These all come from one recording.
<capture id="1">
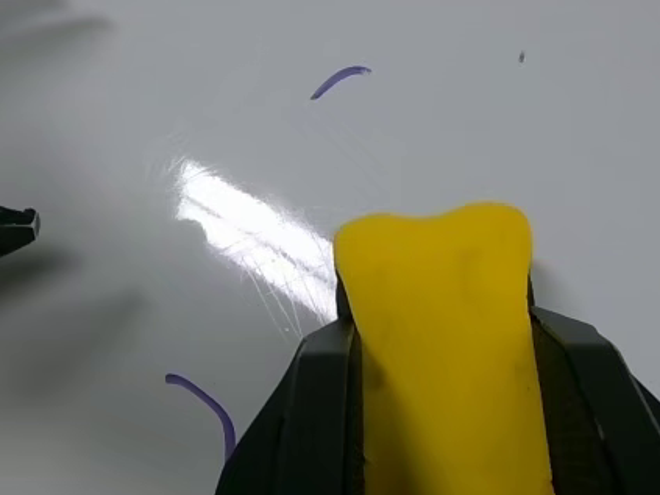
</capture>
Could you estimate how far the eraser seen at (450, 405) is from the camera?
8.7 centimeters

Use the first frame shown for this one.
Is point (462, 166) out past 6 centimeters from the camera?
Yes

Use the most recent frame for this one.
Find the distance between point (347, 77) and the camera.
15.1 centimeters

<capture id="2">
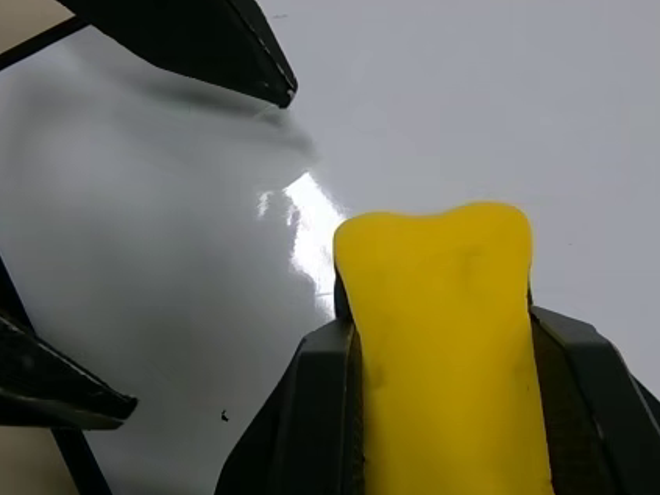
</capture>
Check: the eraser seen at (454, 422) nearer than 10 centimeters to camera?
Yes

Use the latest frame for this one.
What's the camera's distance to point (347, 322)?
9.7 centimeters

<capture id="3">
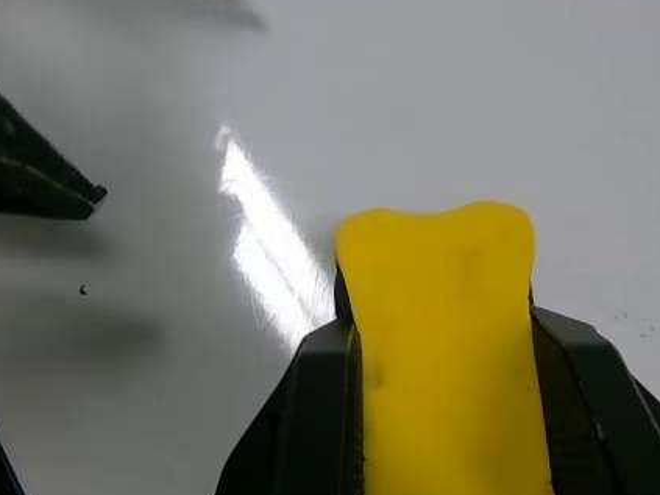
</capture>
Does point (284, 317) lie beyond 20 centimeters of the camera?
No

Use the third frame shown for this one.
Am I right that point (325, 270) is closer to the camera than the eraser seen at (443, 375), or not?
No

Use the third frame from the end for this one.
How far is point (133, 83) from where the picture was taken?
16.3 centimeters

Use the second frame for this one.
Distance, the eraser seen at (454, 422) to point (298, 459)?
2.8 centimeters

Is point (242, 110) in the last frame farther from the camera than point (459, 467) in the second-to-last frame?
Yes

